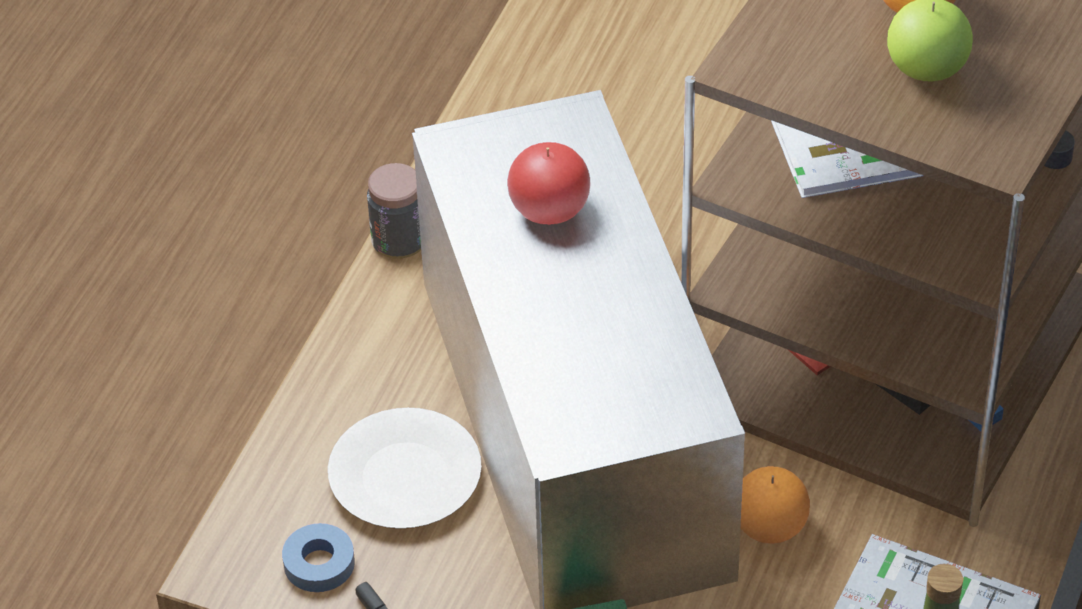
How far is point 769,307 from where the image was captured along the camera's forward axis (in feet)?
9.52

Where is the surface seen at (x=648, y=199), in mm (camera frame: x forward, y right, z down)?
(3231, 116, -115)

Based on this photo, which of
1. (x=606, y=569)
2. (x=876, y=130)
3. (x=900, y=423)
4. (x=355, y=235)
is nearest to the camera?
(x=876, y=130)

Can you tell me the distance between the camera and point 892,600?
279.1 centimetres

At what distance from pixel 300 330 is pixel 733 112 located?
0.85 metres

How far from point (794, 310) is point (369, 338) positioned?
47.5cm

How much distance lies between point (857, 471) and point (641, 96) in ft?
1.91

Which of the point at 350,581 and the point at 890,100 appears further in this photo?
the point at 350,581

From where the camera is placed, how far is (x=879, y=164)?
280.3 cm

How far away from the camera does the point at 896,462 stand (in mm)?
2960

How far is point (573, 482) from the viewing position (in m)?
2.70

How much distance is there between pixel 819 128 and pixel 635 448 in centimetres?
33.6

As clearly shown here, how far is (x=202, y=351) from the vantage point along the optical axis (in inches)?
153.89

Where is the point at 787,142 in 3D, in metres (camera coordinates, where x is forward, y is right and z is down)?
(2.825, 0.234, -0.154)

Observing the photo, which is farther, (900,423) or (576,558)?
(900,423)

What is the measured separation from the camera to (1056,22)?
2729 millimetres

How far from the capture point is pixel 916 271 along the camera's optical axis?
2.73m

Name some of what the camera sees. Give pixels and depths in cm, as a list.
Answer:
- plate [404, 467]: 298.4 cm
